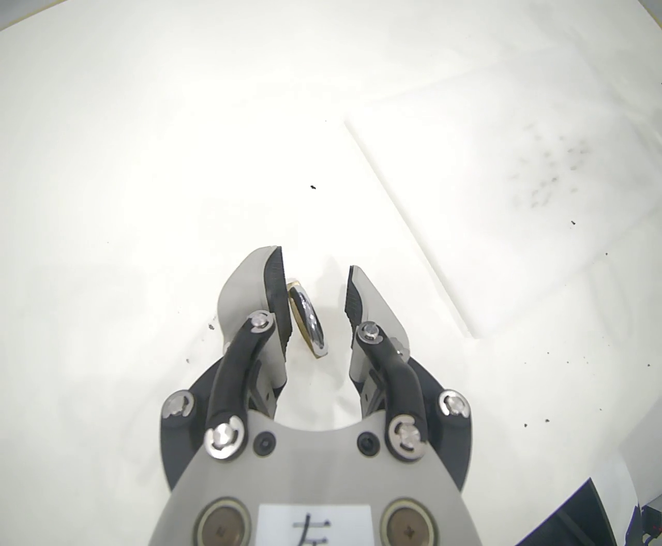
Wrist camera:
The scene depth at the spot at pixel (66, 324) is 15.5 centimeters.
The spot at pixel (149, 275) has a depth from the camera of 16.5 centimeters.
From the viewpoint of this photo, the spot at pixel (197, 61) is 19.2 centimeters away.
In terms of distance to the camera, between the spot at pixel (82, 357) and the spot at pixel (438, 169) the larger belongs to the spot at pixel (438, 169).
The distance separating the spot at pixel (82, 357) and the spot at pixel (75, 61) is roughly 24.0 centimeters.
